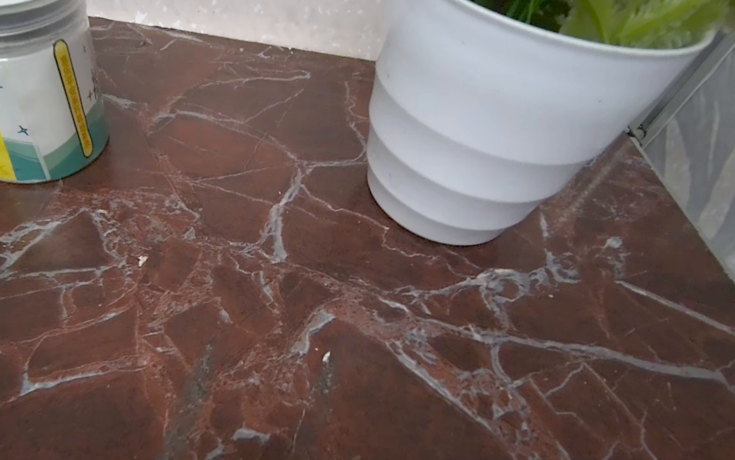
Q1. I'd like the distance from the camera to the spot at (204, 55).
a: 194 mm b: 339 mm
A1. b: 339 mm

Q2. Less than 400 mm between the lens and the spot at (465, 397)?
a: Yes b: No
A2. a: Yes

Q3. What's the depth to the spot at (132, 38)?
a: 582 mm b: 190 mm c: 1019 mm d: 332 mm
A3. d: 332 mm

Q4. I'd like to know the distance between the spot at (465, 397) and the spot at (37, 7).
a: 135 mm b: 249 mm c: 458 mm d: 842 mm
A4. b: 249 mm

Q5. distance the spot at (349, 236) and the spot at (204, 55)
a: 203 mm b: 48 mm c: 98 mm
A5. a: 203 mm

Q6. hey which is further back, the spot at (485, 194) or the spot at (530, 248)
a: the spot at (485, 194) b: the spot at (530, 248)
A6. b: the spot at (530, 248)

